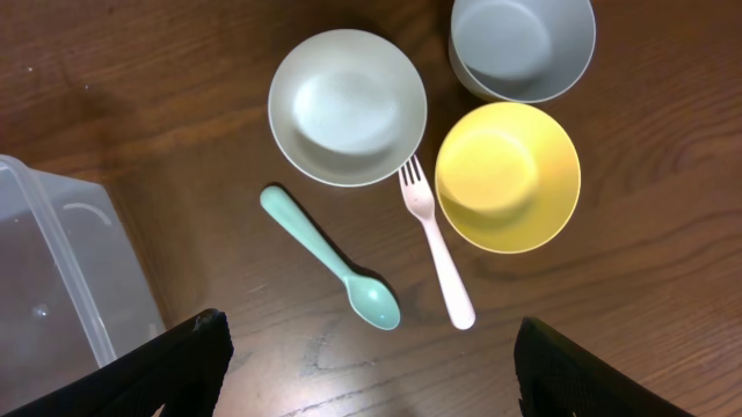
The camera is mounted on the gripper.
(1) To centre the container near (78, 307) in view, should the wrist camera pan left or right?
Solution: Left.
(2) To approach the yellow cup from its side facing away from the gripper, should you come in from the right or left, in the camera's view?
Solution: Right.
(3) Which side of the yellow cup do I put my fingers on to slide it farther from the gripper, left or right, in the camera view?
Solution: Left.
